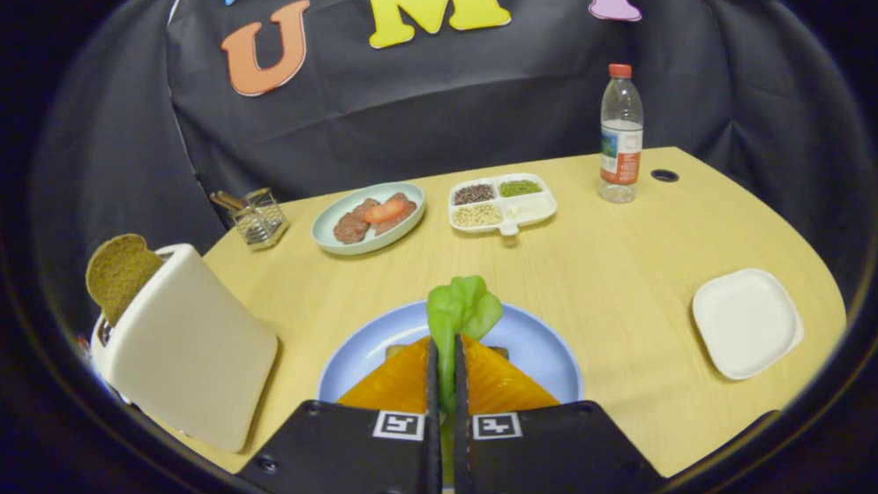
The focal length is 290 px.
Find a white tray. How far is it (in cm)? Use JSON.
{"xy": [527, 209], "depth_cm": 41.1}
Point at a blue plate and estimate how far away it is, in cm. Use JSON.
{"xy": [523, 334], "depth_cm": 20.3}
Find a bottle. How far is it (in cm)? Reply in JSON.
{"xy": [621, 108], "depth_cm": 31.8}
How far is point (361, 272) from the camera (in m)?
0.370
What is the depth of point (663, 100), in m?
0.606
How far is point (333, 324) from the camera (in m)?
0.282
